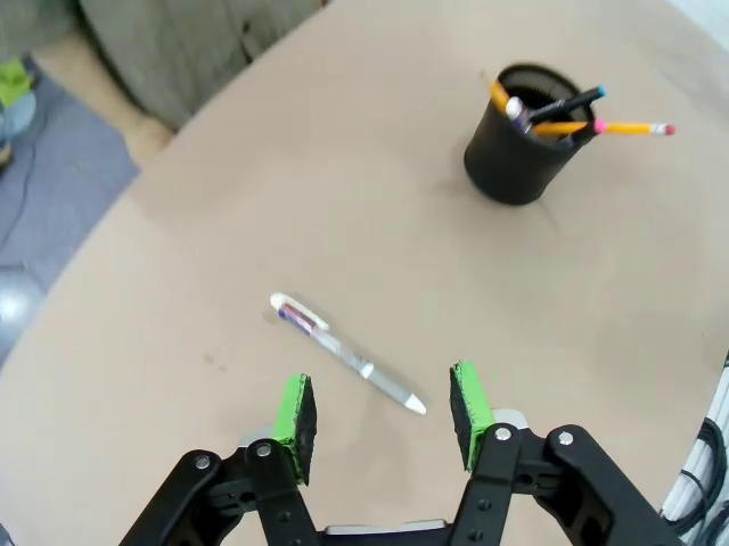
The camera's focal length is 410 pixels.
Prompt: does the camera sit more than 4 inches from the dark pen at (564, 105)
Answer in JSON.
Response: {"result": true}

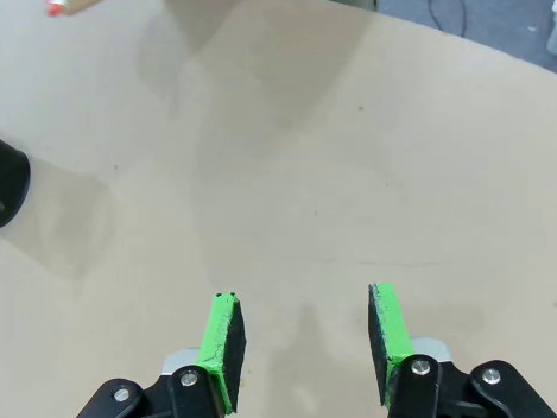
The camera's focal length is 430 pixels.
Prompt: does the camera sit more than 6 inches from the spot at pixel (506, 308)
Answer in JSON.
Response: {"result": true}

